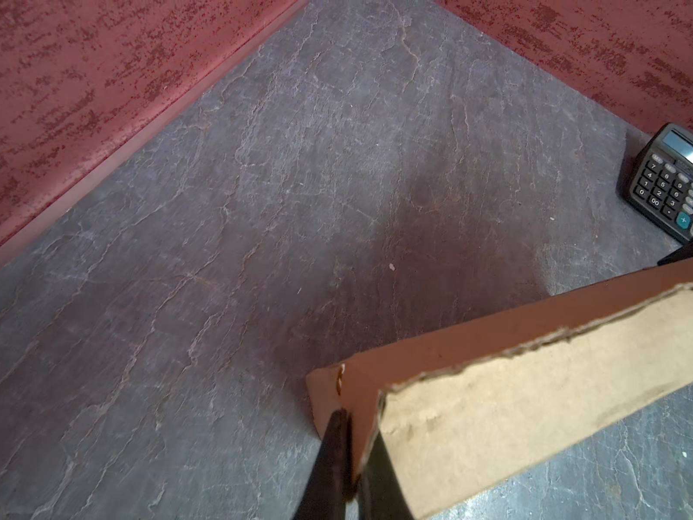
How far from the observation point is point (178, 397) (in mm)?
234

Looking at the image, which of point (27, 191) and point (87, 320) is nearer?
point (87, 320)

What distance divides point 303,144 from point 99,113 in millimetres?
193

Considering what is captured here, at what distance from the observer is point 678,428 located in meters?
0.302

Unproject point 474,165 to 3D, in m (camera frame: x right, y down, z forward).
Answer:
(0.169, -0.116, 0.380)

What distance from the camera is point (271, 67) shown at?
37.2 centimetres

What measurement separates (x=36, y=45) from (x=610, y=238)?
1.999ft

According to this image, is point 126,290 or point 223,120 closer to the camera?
point 126,290

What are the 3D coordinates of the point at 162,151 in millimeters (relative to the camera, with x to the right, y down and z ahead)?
(-189, -105, 304)

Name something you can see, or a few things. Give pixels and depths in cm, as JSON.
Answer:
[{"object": "calculator", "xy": [681, 180], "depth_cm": 40.9}]

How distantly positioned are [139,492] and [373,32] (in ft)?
1.821

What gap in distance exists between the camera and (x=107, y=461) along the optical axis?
0.699 ft

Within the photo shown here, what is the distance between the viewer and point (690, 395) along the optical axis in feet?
1.045

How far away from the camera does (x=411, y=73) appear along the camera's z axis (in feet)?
1.373

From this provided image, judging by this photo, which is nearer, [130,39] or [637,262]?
[130,39]

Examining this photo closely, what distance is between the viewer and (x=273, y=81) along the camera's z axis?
36.5 cm

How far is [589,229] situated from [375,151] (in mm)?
299

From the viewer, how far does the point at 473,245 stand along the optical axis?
33.5 centimetres
